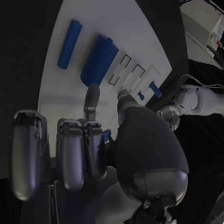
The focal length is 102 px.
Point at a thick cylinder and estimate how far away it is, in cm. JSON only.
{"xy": [98, 57], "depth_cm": 12.5}
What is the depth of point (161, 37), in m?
0.181
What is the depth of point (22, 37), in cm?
7.7
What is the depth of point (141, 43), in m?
0.165
